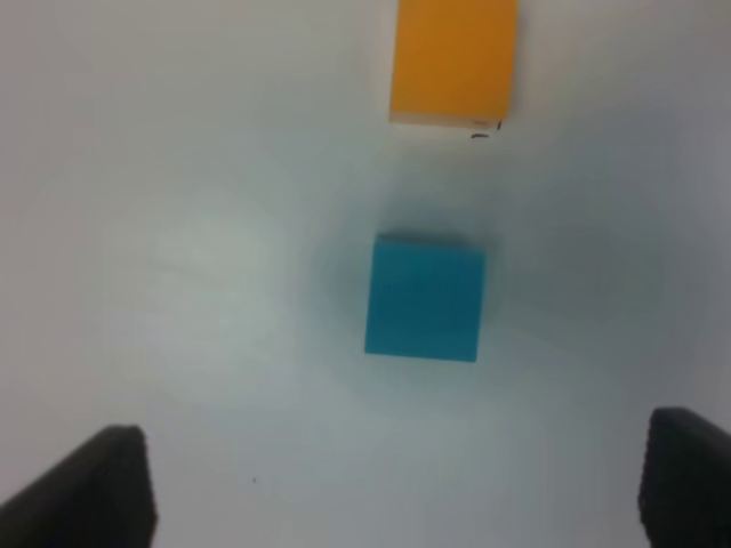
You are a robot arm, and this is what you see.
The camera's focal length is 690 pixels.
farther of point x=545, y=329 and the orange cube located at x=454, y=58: Point x=545, y=329
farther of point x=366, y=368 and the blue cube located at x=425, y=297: Point x=366, y=368
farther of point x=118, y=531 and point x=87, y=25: Point x=87, y=25
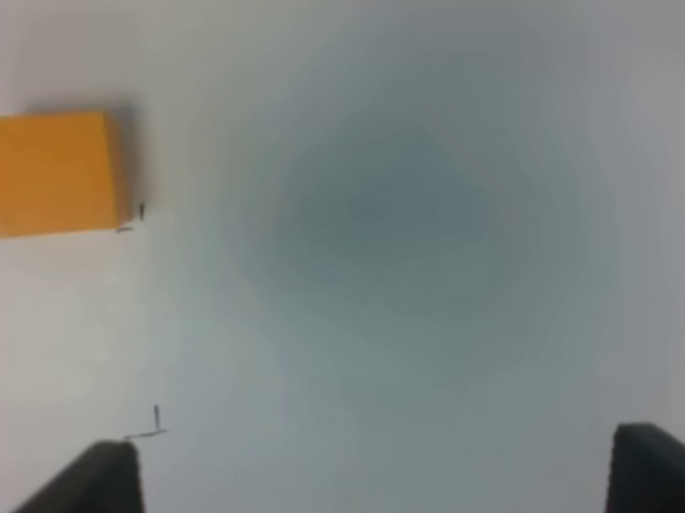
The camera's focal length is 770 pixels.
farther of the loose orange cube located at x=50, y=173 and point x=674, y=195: Point x=674, y=195
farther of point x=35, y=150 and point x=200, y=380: Point x=200, y=380
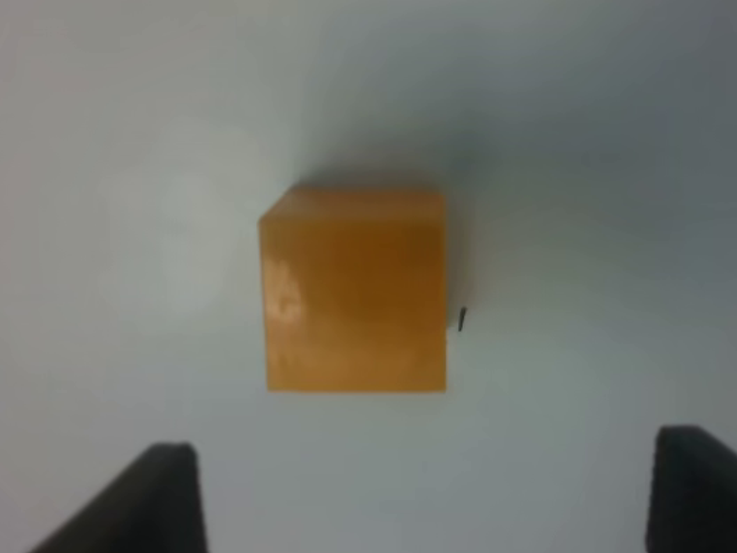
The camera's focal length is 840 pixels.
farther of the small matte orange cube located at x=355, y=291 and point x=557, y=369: Point x=557, y=369
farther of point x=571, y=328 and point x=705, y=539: Point x=571, y=328
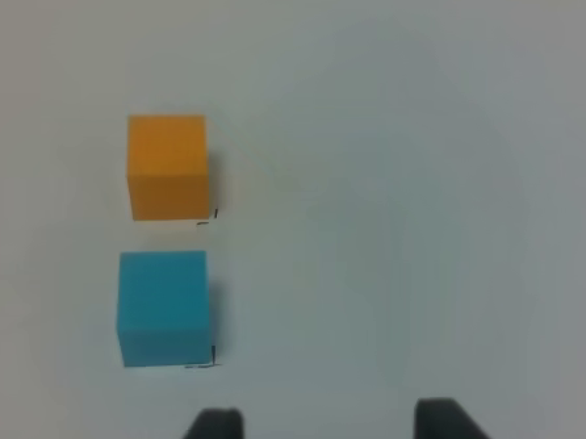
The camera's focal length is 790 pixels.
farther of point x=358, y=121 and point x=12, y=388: Point x=358, y=121
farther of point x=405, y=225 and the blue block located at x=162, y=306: Point x=405, y=225
